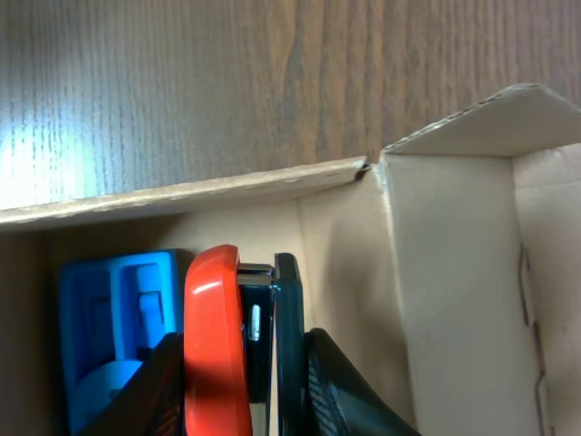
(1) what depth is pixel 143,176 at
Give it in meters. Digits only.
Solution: 0.197
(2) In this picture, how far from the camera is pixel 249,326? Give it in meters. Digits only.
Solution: 0.083
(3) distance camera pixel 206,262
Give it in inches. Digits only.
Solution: 3.4
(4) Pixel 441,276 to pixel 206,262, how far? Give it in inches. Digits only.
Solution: 3.4
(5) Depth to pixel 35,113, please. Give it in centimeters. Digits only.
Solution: 18.7
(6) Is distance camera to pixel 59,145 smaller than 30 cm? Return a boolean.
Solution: True
